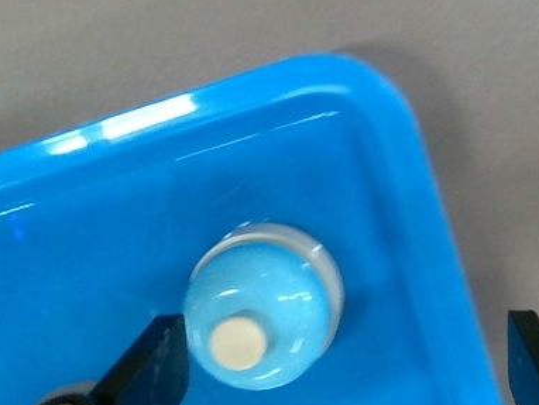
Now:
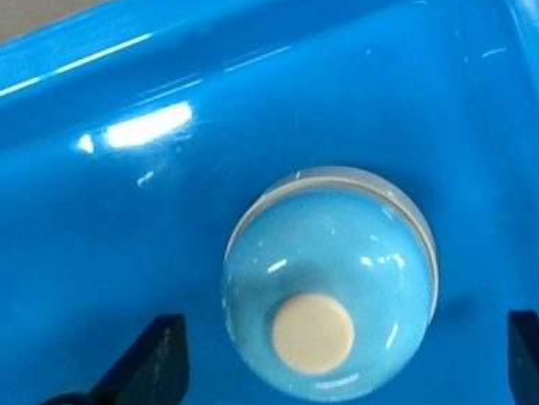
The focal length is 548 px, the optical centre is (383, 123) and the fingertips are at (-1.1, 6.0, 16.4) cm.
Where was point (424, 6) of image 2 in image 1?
[332, 118]
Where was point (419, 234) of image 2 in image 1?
[323, 271]
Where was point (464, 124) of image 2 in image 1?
[360, 196]
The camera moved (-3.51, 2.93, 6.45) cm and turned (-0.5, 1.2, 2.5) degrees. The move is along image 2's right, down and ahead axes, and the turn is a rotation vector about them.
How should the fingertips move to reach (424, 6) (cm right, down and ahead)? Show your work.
Match in image 1: (332, 118)
Lens distortion: small
With the camera's turn undone = (332, 118) rotated by (0.5, -1.2, -2.5) degrees = (320, 116)
Parallax in y = 116 - 6 = 110 px
Pixels from centre = 116 - 123 = -7 px
Depth = (focal length * move down - pixels from centre * move ahead) / parallax = (548 * 2.93 - (-7) * 6.45) / 110 = (1605.64 - (-45.15)) / 110 = 1650.79 / 110 = 15.0 cm
Right of the camera = (x - centre x) * depth / focal length = (424 - 383) * 15.0 / 548 = 1.1 cm
Down from the camera = (y - centre y) * depth / focal length = (6 - 123) * 15.0 / 548 = -3.2 cm
From the fingertips = (right, down, depth) - fingertips = (1.1, -3.2, 15.0) - (-1.1, 6.0, 16.4) = (2.2, -9.2, -1.4) cm
Would closing now pinch that exact spot? no
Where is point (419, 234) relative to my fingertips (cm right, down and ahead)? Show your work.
Match in image 1: (323, 271)
Lens distortion: small
With the camera's turn undone = (323, 271) rotated by (0.5, -1.2, -2.5) degrees = (318, 269)
Parallax in x = 318 - 419 = -101 px
Pixels from centre = 318 - 383 = -65 px
Depth = (focal length * move right - pixels from centre * move ahead) / parallax = (548 * (-3.51) - (-65) * 6.45) / (-101) = (-1923.48 - (-419.25)) / (-101) = -1504.23 / (-101) = 14.9 cm
Right of the camera = (x - centre x) * depth / focal length = (419 - 383) * 14.9 / 548 = 1.0 cm
Down from the camera = (y - centre y) * depth / focal length = (234 - 123) * 14.9 / 548 = 3.0 cm
From the fingertips = (right, down, depth) - fingertips = (1.0, 3.0, 14.9) - (-1.1, 6.0, 16.4) = (2.1, -3.0, -1.5) cm
Would closing now pinch that exact spot? no
